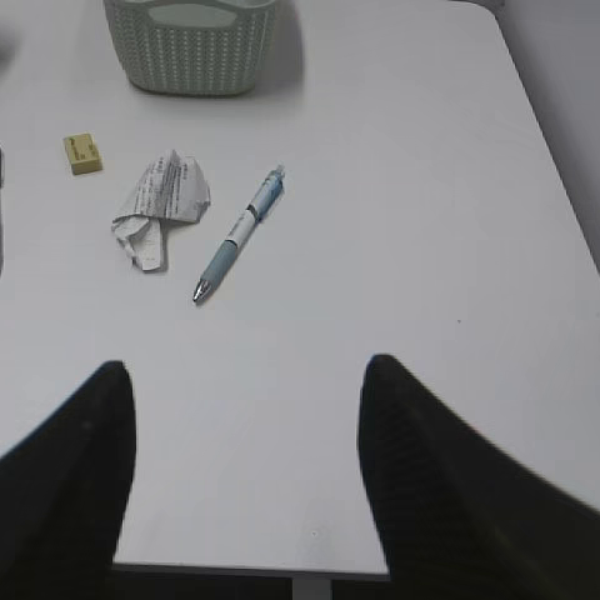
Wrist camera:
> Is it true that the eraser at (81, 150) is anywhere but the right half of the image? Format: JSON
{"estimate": "yes"}
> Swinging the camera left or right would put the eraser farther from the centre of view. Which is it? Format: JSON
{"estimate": "right"}
